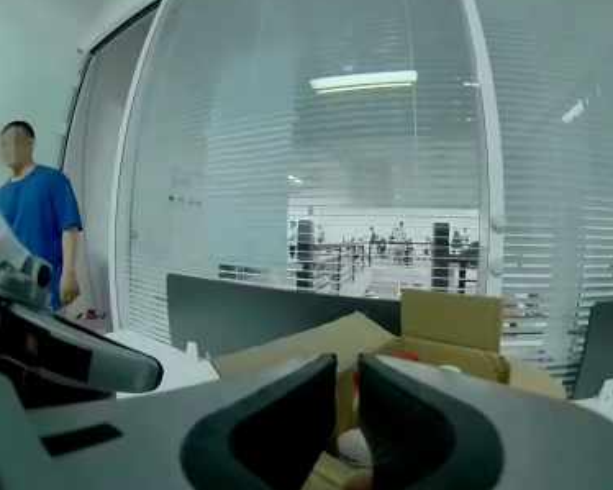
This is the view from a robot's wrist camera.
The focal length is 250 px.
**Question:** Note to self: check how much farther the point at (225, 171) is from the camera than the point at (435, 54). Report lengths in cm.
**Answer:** My estimate is 25.3cm.

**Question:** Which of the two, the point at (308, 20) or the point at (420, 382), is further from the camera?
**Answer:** The point at (308, 20) is deeper.

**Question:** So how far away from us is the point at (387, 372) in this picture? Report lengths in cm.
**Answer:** Depth: 8.7cm.

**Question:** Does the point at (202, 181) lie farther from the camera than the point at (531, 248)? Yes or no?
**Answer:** yes

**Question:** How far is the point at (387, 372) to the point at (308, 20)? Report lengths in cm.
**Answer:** Roughly 89.5cm in a straight line.

